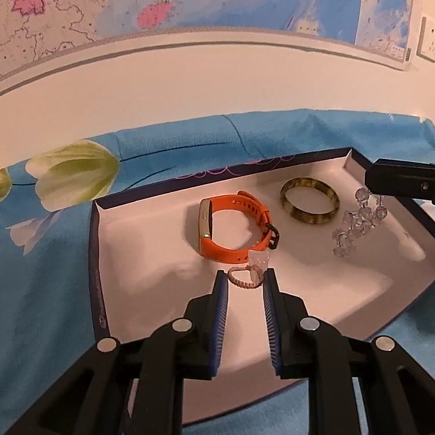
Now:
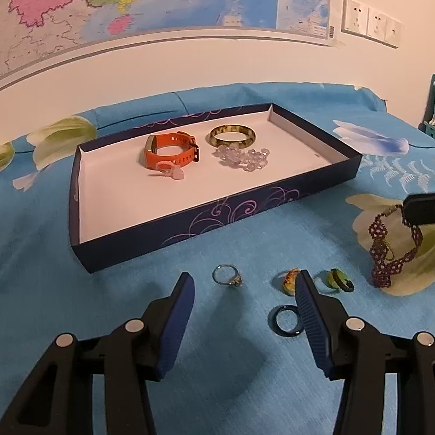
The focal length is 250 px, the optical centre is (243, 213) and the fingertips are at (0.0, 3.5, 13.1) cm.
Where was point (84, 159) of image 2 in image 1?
[104, 219]
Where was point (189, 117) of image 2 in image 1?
[253, 164]
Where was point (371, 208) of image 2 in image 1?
out of view
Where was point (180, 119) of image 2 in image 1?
[241, 167]
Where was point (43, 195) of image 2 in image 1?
[52, 265]
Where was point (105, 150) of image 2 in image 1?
[133, 206]
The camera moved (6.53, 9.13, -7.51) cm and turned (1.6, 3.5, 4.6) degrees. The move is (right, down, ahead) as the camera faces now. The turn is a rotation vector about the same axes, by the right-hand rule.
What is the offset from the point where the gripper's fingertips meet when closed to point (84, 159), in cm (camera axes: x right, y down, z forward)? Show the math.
Match in image 1: (104, 219)
Lens distortion: too large to triangulate
Depth by eye ≈ 26.9 cm
Right of the camera ≈ -20.5 cm
Down from the camera ≈ -7.0 cm
Offset = (right, down, depth) - fingertips = (-20.5, -7.0, 26.9) - (0.0, 3.5, 13.1) = (-20.5, -10.5, 13.8) cm
Would the fingertips close on that exact spot? no
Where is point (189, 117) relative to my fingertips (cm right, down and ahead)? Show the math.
Match in image 1: (253, 164)
Lens distortion: too large to triangulate
Depth by eye ≈ 32.0 cm
Right of the camera ≈ -7.4 cm
Down from the camera ≈ -13.3 cm
Offset = (right, down, depth) - fingertips = (-7.4, -13.3, 32.0) - (0.0, 3.5, 13.1) = (-7.4, -16.8, 18.9) cm
Would the fingertips close on that exact spot? no
